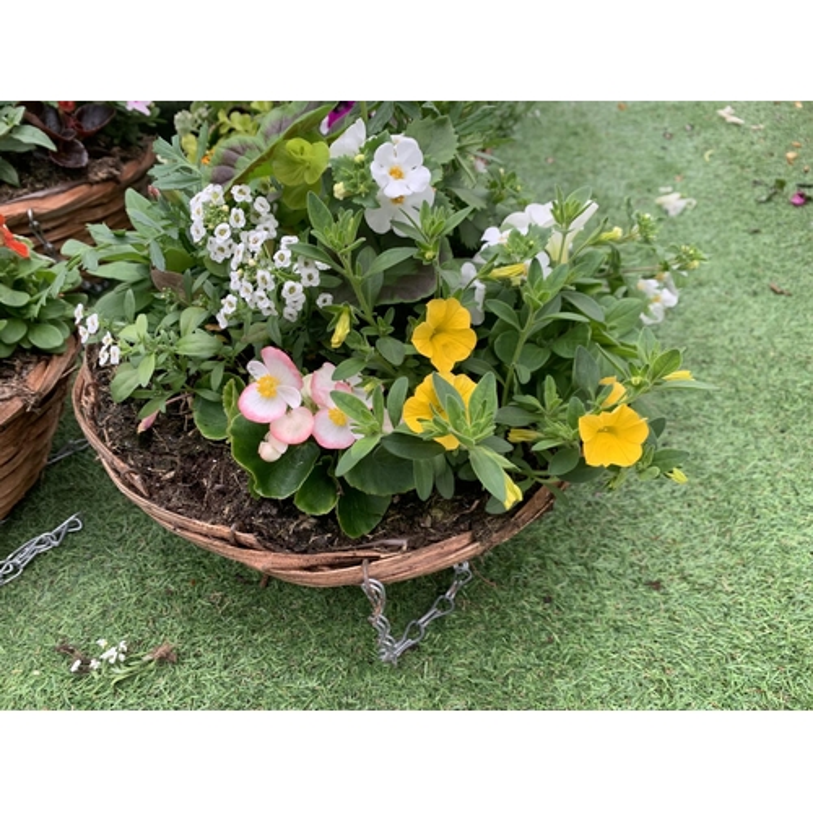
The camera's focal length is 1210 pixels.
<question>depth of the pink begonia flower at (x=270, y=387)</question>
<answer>Approx. 78.1 cm.</answer>
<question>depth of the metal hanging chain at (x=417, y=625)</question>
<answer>Approx. 85.8 cm.</answer>
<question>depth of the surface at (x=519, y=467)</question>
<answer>Approx. 80.3 cm.</answer>
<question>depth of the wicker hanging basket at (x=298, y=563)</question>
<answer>Approx. 77.4 cm.</answer>
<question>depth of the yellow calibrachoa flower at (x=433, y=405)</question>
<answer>Approx. 73.9 cm.</answer>
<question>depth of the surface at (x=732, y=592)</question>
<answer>Approx. 87.8 cm.</answer>
